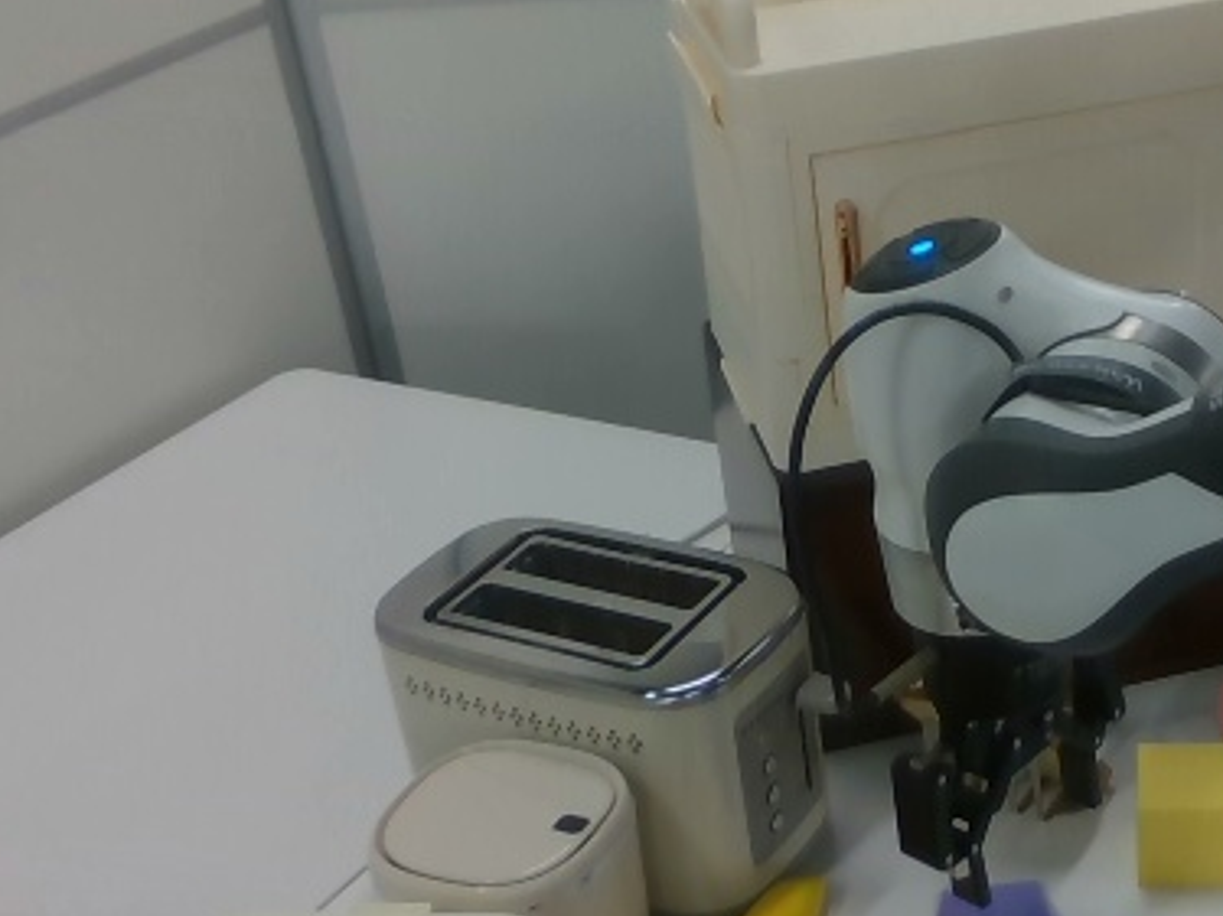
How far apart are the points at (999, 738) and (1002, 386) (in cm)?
20.3
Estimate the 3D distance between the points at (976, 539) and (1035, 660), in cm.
18.7
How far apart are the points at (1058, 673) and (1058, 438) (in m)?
0.219
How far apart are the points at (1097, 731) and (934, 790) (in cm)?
12.5
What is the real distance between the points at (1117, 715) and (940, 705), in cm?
12.6
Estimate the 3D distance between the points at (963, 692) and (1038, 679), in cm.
3.6
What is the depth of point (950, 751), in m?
0.958
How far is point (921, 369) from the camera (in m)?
0.831
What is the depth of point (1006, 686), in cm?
93.1
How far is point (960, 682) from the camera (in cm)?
93.4
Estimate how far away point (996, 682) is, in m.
0.929
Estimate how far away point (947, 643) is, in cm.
92.8
